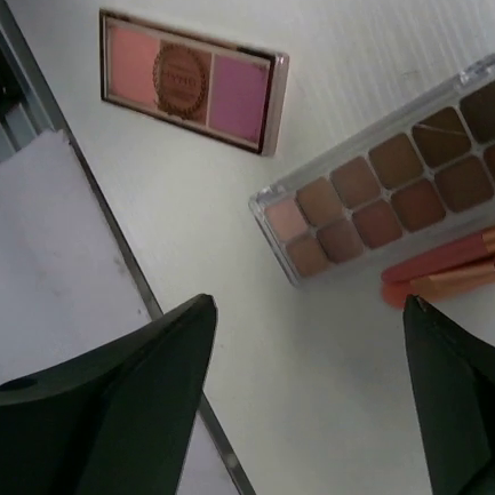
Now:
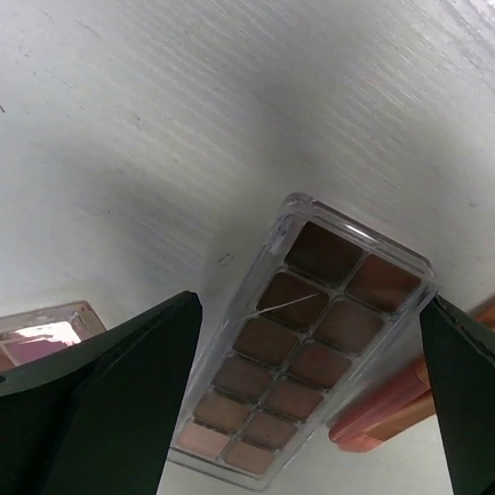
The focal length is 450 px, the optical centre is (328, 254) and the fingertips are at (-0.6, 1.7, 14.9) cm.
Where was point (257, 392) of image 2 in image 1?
[358, 200]
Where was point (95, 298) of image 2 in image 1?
[298, 57]
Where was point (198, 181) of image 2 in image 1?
out of view
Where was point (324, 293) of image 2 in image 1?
[469, 141]
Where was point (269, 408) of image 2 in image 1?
[355, 221]
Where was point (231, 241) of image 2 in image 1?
[424, 62]
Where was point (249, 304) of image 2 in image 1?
[409, 121]
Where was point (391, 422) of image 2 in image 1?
[437, 284]
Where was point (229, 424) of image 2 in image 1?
[316, 216]
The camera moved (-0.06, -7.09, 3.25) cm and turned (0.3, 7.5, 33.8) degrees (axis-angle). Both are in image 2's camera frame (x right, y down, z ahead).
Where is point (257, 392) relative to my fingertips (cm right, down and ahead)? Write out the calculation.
In image 1: (358, 200)
Lens distortion: small
Without the rotation = (358, 200) rotated by (-0.3, -7.5, -33.8) degrees = (268, 211)
Shift in y = 211 - 392 = -181 px
Pixels from centre = 211 - 254 = -43 px
Depth = (focal length * move down - pixels from centre * move ahead) / shift = (450 * (-7.09) - (-43) * 3.25) / (-181) = (-3190.5 - (-139.75)) / (-181) = -3050.75 / (-181) = 16.9 cm
Right of the camera = (x - centre x) * depth / focal length = (257 - 328) * 16.9 / 450 = -2.7 cm
Down from the camera = (y - centre y) * depth / focal length = (392 - 254) * 16.9 / 450 = 5.2 cm
From the fingertips = (right, down, depth) - fingertips = (-2.7, 5.2, 16.9) - (-0.6, 1.7, 14.9) = (-2.1, 3.5, 2.0) cm
Between the fingers? no
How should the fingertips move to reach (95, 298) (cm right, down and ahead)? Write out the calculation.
In image 1: (298, 57)
Lens distortion: small
Without the rotation = (298, 57) rotated by (-0.3, -7.5, -33.8) degrees = (133, 122)
Shift in y = 122 - 298 = -176 px
Pixels from centre = 122 - 254 = -132 px
Depth = (focal length * move down - pixels from centre * move ahead) / shift = (450 * (-7.09) - (-132) * 3.25) / (-176) = (-3190.5 - (-429)) / (-176) = -2761.5 / (-176) = 15.7 cm
Right of the camera = (x - centre x) * depth / focal length = (95 - 328) * 15.7 / 450 = -8.1 cm
Down from the camera = (y - centre y) * depth / focal length = (298 - 254) * 15.7 / 450 = 1.5 cm
From the fingertips = (right, down, depth) - fingertips = (-8.1, 1.5, 15.7) - (-0.6, 1.7, 14.9) = (-7.5, -0.2, 0.8) cm
Between the fingers? no
